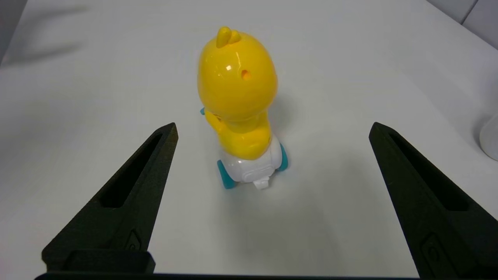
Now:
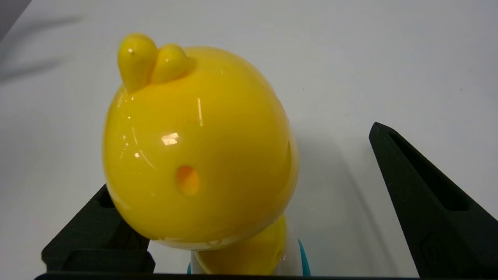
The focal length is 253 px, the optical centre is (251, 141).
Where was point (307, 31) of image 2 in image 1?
[278, 26]
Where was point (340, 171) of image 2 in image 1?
[302, 118]
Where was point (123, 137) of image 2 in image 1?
[212, 66]
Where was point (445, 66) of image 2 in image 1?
[372, 52]
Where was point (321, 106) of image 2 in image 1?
[289, 78]
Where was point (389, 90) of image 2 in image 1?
[335, 68]
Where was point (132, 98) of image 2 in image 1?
[215, 51]
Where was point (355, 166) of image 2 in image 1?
[311, 114]
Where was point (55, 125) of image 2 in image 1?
[88, 95]
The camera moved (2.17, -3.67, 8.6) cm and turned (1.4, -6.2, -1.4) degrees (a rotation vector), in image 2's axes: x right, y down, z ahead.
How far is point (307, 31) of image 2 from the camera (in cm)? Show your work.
In image 1: (278, 26)
Lens distortion: small
Without the rotation = (278, 26) rotated by (-1.4, 6.2, 1.4) degrees = (308, 32)
Disparity in x = 308 - 307 = 1 px, too small to triangulate
Estimated depth ≈ 27.3 cm
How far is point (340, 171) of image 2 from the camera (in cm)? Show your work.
In image 1: (302, 118)
Lens distortion: small
Without the rotation = (302, 118) rotated by (-1.4, 6.2, 1.4) degrees = (332, 125)
Disparity in y = 125 - 171 = -46 px
Pixels from centre = 125 - 141 = -16 px
Depth = (focal length · move down - pixels from centre · move ahead) / disparity = (253 · (-3.67) - (-16) · 8.6) / (-46) = (-928.51 - (-137.6)) / (-46) = -790.91 / (-46) = 17.2 cm
